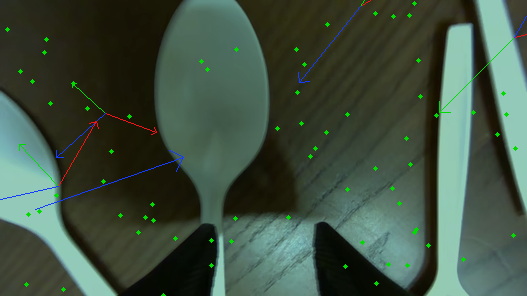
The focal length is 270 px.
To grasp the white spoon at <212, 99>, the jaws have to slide left.
